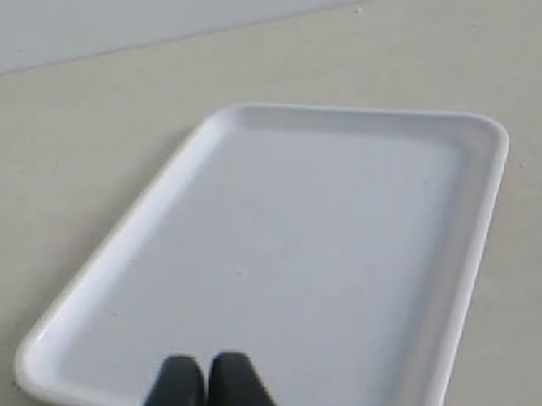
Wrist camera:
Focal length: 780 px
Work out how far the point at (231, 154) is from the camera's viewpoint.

505 mm.

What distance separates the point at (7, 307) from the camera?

415 mm.

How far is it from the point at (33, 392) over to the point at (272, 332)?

114 mm.

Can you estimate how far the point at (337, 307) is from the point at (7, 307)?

179 mm.

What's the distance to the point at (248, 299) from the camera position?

392 mm.

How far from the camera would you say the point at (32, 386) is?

354 mm.

